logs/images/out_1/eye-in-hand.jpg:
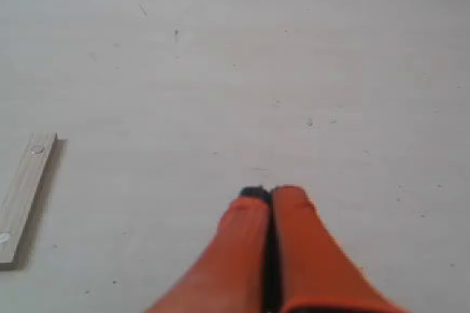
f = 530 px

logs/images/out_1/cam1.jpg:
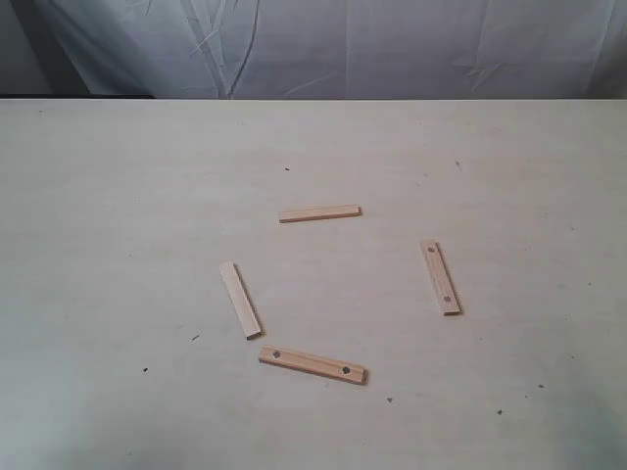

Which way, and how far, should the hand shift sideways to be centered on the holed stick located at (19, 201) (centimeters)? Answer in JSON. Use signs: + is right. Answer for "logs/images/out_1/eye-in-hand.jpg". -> {"right_cm": -16.1}
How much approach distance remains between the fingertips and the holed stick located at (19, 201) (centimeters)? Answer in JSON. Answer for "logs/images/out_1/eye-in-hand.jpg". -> {"result_cm": 19.5}
